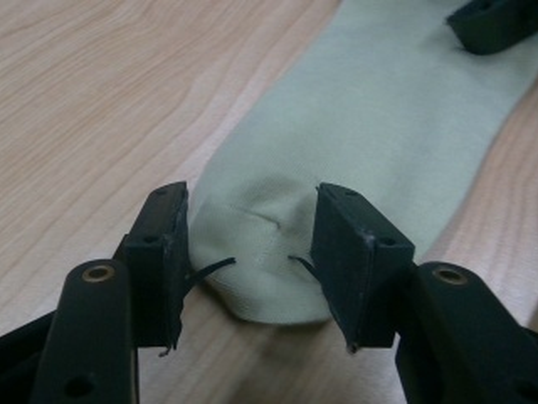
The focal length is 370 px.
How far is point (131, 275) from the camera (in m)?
0.072
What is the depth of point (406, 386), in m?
0.067
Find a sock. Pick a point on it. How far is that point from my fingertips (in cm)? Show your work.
Where the fingertips would meet: pixel (251, 223), depth ≈ 11.2 cm
Sock: pixel (377, 120), depth ≈ 12.9 cm
Forward = object depth − fingertip depth = 12.9 − 11.2 = 1.7 cm
Right of the fingertips ≈ 4.7 cm
Down from the fingertips ≈ -3.6 cm
Total distance = √(forward² + right² + down²) = √(1.7² + 4.7² + (-3.6)²) = 6.2 cm
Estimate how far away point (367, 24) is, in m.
0.152
